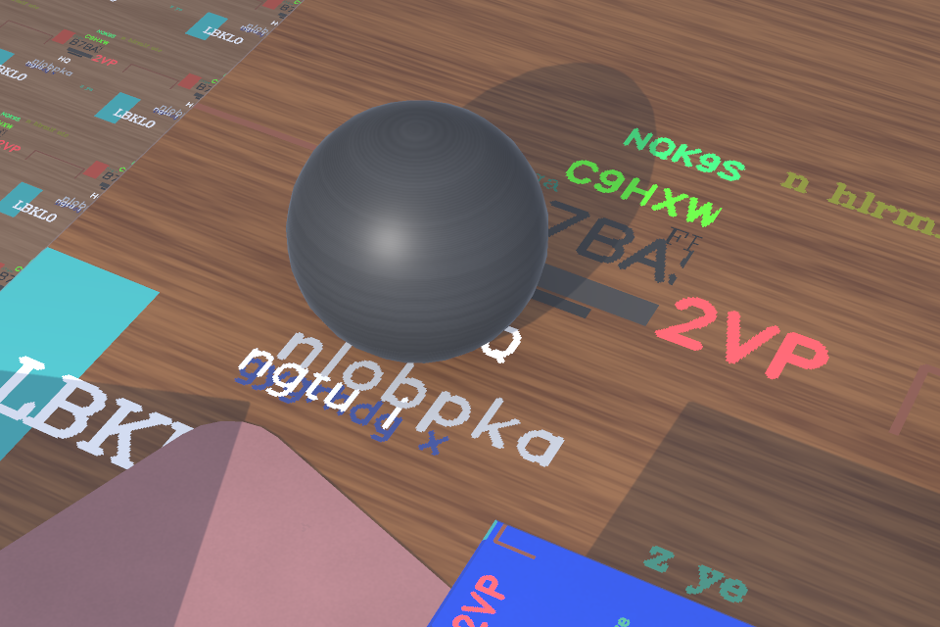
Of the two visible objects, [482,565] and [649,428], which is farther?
[649,428]

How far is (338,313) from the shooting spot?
365 millimetres

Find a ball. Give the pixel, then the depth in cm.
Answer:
[417,231], 35.2 cm

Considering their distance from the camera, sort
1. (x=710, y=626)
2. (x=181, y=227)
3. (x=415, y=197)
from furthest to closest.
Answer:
(x=181, y=227)
(x=415, y=197)
(x=710, y=626)

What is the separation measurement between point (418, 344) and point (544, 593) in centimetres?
9.6

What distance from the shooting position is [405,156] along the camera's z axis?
1.168 ft

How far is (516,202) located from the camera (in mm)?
362

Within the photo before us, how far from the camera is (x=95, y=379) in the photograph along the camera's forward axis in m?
0.387

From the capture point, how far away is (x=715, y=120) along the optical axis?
455mm

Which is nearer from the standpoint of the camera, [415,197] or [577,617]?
[577,617]

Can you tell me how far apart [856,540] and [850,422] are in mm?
32

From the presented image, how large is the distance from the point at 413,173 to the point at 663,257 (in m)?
0.087

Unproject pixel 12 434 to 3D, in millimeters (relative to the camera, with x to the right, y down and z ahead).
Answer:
(-98, 26, 376)

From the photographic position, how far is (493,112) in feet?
1.497

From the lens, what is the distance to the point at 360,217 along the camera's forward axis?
0.354m

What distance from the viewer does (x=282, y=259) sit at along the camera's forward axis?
0.416 meters

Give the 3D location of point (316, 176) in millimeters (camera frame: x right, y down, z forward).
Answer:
(-32, -28, 364)

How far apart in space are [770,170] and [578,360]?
84 mm
